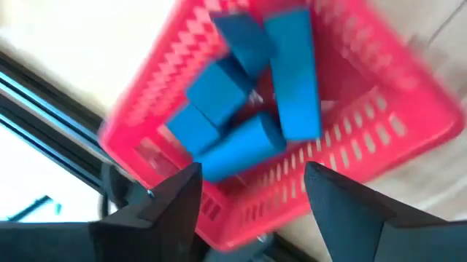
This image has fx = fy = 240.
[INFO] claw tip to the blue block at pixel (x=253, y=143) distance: 37 millimeters.
